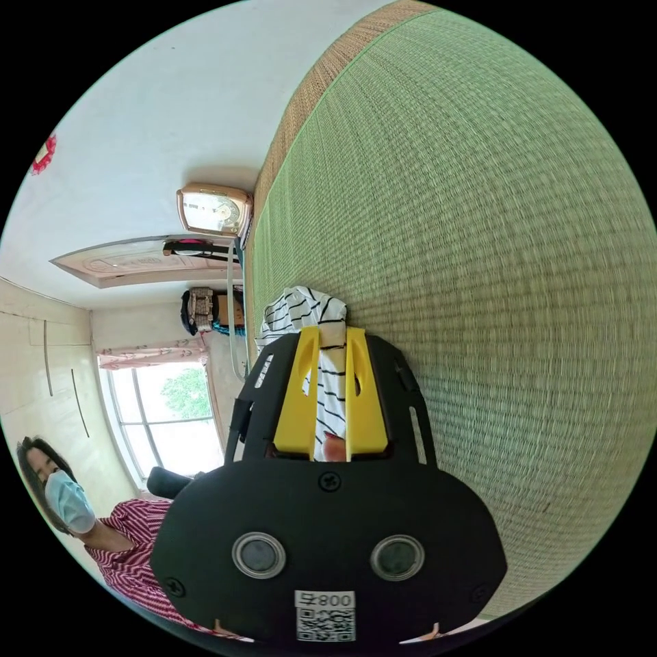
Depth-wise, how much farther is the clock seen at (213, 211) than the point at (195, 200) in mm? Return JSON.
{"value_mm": 103}
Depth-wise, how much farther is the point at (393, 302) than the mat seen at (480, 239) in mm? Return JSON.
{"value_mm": 55}
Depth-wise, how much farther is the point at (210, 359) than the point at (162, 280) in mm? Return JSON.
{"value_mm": 954}
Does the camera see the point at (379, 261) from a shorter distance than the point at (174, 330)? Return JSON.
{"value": true}
